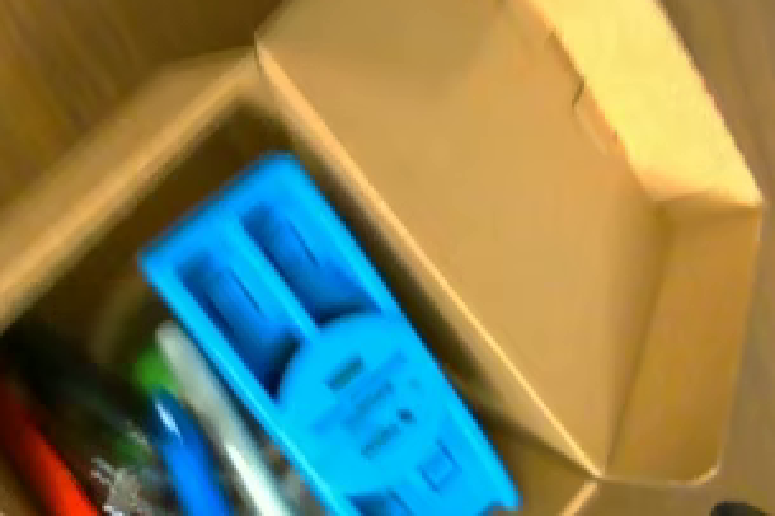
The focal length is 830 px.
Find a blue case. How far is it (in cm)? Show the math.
Pixel: (262, 275)
Endpoints: (271, 434), (413, 328)
Size in pixels = √((413 − 271)² + (434 − 328)²) = 177 px
Real size ≈ 5.3 cm
Distance from the camera = focal length × real size / size in pixels = 830 × 5.3 / 177 = 24.9 cm
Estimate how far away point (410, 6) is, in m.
0.268
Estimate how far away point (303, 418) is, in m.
0.239
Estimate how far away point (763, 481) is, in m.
0.474
